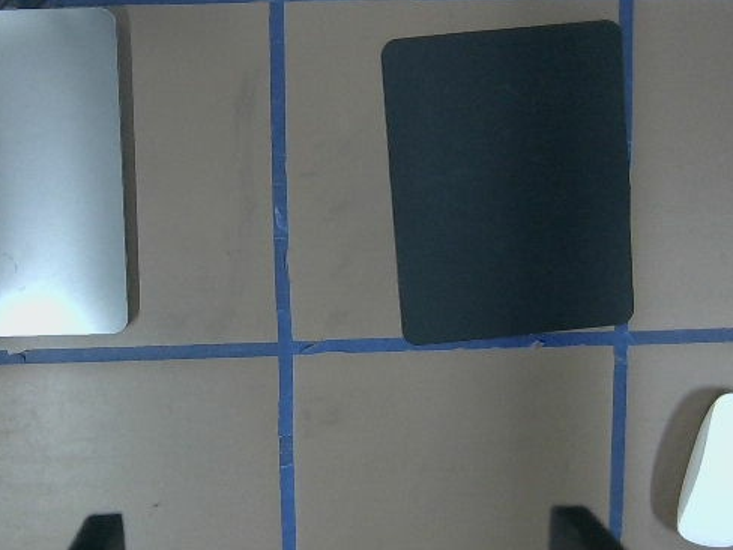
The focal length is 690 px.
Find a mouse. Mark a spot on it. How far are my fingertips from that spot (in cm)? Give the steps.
Where the fingertips would meet: pixel (334, 530), depth ≈ 16.0 cm
Mouse: pixel (720, 487), depth ≈ 49.1 cm
Ahead = object depth − fingertip depth = 49.1 − 16.0 = 33.1 cm
Right of the fingertips ≈ 29.7 cm
Down from the fingertips ≈ 9.6 cm
Total distance = √(ahead² + right² + down²) = √(33.1² + 29.7² + 9.6²) = 45.5 cm
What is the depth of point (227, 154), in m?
0.470
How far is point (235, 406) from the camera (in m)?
0.487
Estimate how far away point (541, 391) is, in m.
0.494
